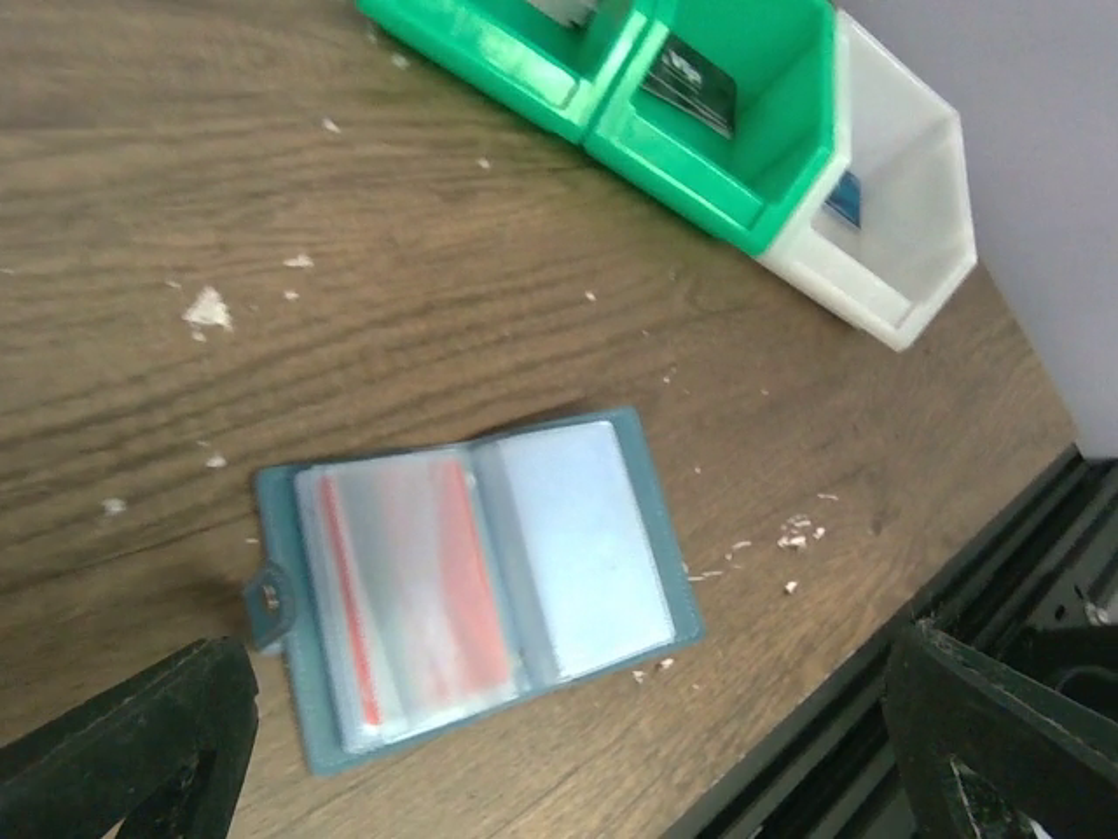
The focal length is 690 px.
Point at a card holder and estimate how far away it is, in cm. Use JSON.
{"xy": [463, 581], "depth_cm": 25.1}
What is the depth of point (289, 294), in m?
0.27
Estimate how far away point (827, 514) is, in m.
0.39
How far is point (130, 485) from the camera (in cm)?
22.1
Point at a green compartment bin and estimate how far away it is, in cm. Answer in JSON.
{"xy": [781, 65], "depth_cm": 44.7}
